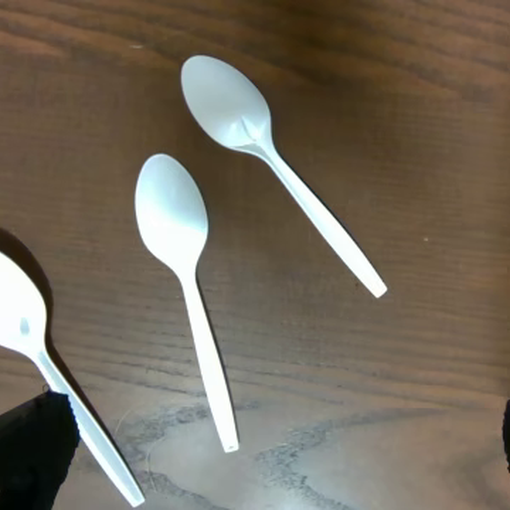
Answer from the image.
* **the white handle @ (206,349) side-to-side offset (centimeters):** left 4.3
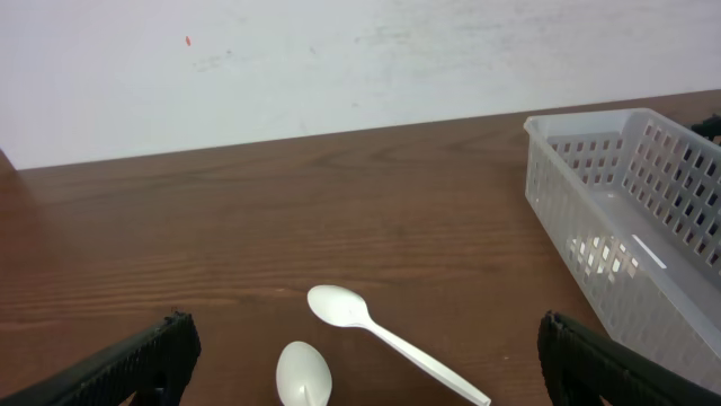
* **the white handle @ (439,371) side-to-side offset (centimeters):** right 5.4
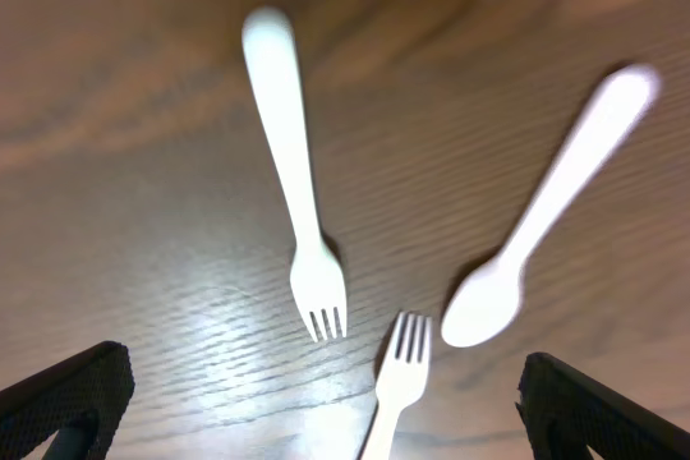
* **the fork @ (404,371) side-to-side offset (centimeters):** right 4.4
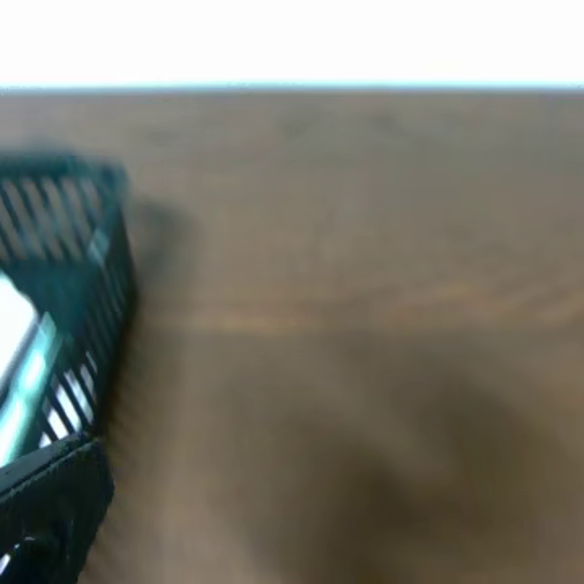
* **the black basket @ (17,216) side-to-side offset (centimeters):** left 22.2
